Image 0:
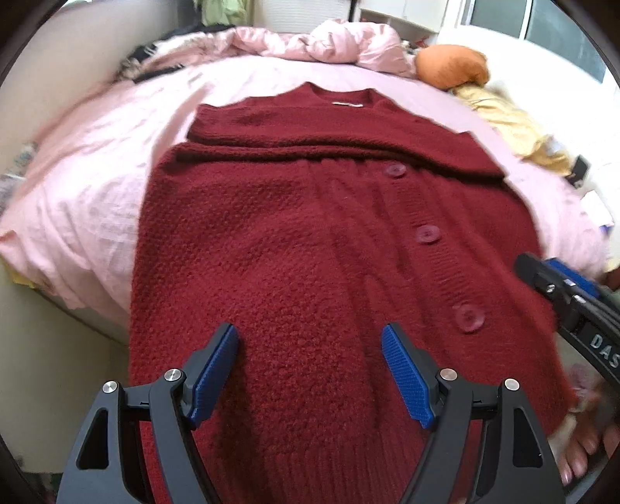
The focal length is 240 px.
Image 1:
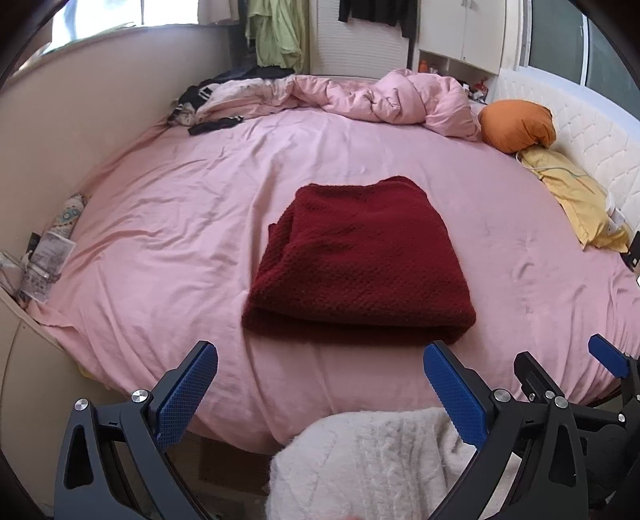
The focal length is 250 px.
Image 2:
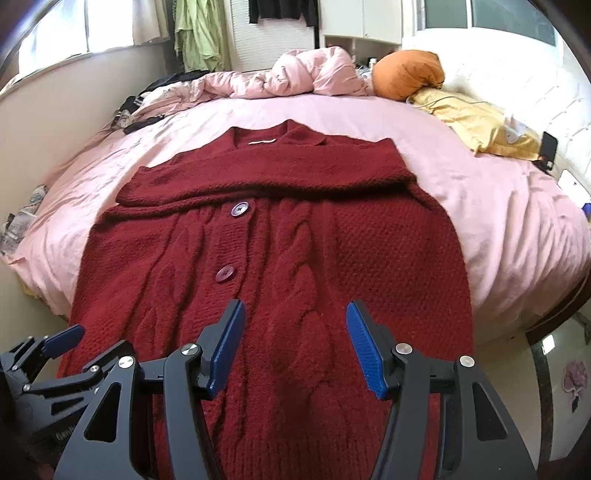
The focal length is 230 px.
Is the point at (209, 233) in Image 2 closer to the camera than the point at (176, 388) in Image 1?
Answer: no
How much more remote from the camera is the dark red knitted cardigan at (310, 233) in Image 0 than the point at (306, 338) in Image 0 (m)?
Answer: 0.052
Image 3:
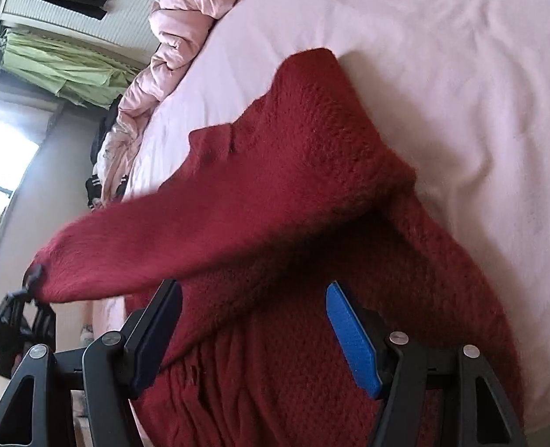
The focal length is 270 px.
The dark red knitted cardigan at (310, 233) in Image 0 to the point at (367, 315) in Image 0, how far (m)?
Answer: 0.072
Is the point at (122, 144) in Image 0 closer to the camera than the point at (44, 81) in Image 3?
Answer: yes
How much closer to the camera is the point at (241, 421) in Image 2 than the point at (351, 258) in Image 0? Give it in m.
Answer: 0.053
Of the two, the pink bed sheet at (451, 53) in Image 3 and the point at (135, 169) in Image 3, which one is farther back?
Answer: point at (135, 169) in Image 3
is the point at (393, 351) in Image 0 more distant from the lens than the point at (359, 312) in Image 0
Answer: no
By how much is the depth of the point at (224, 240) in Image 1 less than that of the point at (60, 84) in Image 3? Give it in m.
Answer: 0.723
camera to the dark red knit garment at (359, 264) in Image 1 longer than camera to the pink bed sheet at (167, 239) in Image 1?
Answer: no
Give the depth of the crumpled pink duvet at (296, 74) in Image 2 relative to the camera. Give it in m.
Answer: 0.806
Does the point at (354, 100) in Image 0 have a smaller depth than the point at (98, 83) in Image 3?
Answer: yes
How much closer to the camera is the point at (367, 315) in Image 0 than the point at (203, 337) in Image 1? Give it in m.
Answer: 0.137
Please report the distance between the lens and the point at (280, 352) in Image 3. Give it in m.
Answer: 0.167
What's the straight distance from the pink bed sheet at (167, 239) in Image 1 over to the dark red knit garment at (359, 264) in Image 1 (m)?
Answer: 0.346
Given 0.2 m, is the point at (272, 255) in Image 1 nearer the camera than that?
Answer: no
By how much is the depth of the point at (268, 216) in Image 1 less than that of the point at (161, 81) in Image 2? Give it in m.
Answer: 0.496
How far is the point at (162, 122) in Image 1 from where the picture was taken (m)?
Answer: 0.796
